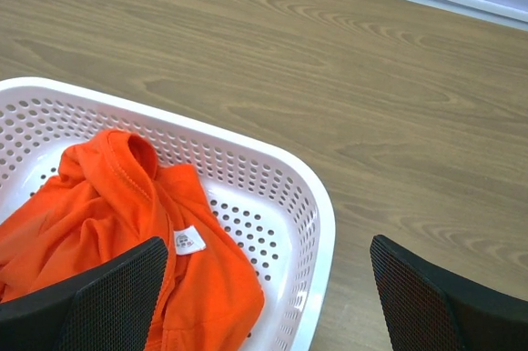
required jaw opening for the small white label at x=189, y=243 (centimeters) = 2
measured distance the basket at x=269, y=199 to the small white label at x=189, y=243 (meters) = 0.10
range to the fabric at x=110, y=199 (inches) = 12
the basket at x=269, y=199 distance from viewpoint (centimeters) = 36
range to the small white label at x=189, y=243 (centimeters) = 29
